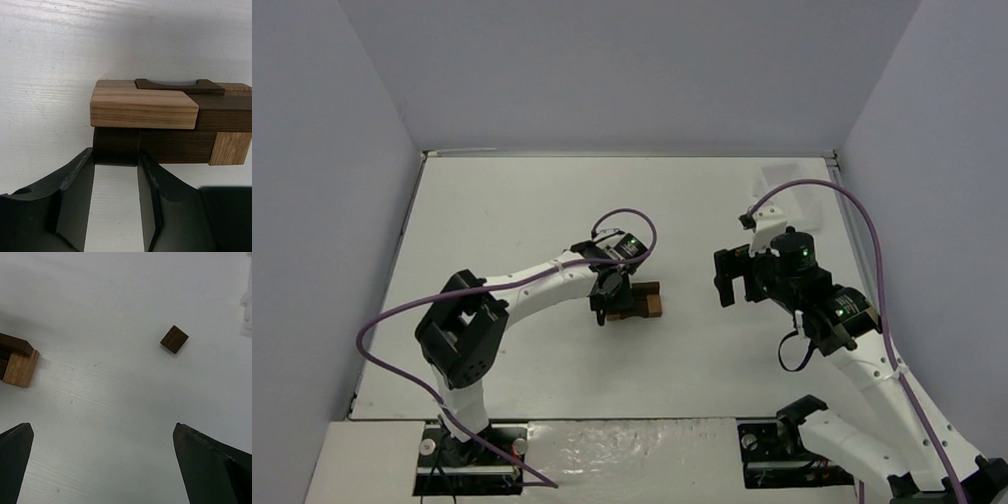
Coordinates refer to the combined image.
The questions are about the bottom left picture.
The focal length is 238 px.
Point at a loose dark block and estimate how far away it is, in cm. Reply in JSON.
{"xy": [175, 340], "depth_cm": 35.6}
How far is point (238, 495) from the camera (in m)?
0.077
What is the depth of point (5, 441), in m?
0.112
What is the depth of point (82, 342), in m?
0.372
